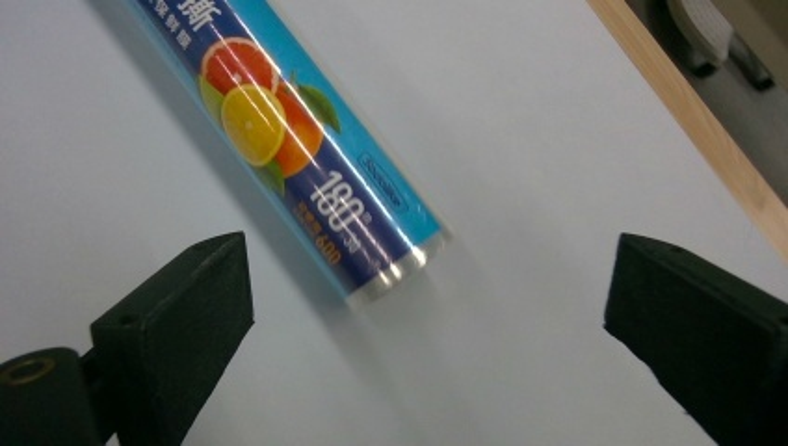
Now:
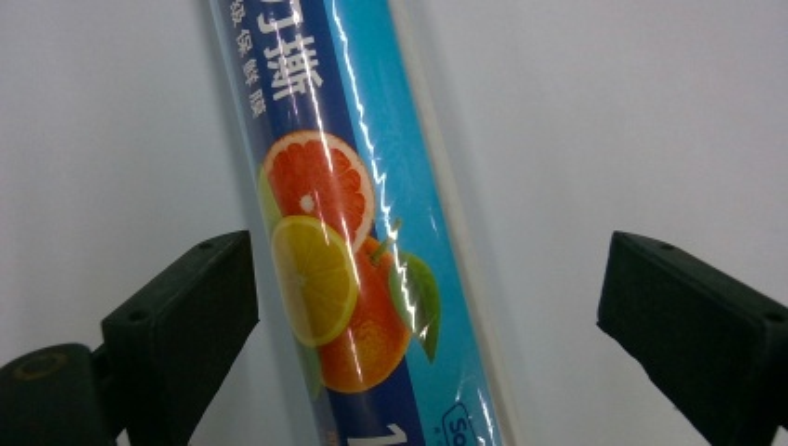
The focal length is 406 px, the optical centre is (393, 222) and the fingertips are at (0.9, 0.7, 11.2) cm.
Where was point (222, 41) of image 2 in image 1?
[140, 17]
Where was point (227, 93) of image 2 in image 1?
[150, 55]
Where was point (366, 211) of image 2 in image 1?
[272, 69]
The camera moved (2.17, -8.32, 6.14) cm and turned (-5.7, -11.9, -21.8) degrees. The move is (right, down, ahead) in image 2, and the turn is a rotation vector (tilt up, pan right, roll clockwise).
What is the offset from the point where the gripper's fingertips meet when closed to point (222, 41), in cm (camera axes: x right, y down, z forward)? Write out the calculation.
Match in image 1: (140, 17)
Lens distortion: small
With the camera's turn undone = (140, 17) rotated by (5.7, 11.9, 21.8) degrees = (327, -81)
Shift in y = -81 - 41 = -122 px
Pixels from centre = -81 - 222 = -303 px
Depth = (focal length · move down - pixels from centre · move ahead) / shift = (406 · (-8.32) - (-303) · 6.14) / (-122) = (-3377.92 - (-1860.42)) / (-122) = -1517.5 / (-122) = 12.4 cm
Right of the camera = (x - centre x) · depth / focal length = (222 - 393) · 12.4 / 406 = -5.2 cm
Down from the camera = (y - centre y) · depth / focal length = (41 - 222) · 12.4 / 406 = -5.5 cm
Offset = (right, down, depth) - fingertips = (-5.2, -5.5, 12.4) - (0.9, 0.7, 11.2) = (-6.1, -6.2, 1.2) cm
Between the fingers? no
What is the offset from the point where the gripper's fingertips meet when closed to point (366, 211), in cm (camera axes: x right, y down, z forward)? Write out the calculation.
Match in image 1: (272, 69)
Lens distortion: small
With the camera's turn undone = (272, 69) rotated by (5.7, 11.9, 21.8) degrees = (428, 7)
Shift in y = 7 - 211 = -204 px
Pixels from centre = 7 - 222 = -215 px
Depth = (focal length · move down - pixels from centre · move ahead) / shift = (406 · (-8.32) - (-215) · 6.14) / (-204) = (-3377.92 - (-1320.1)) / (-204) = -2057.82 / (-204) = 10.1 cm
Right of the camera = (x - centre x) · depth / focal length = (366 - 393) · 10.1 / 406 = -0.7 cm
Down from the camera = (y - centre y) · depth / focal length = (211 - 222) · 10.1 / 406 = -0.3 cm
Offset = (right, down, depth) - fingertips = (-0.7, -0.3, 10.1) - (0.9, 0.7, 11.2) = (-1.6, -1.0, -1.1) cm
Between the fingers? maybe
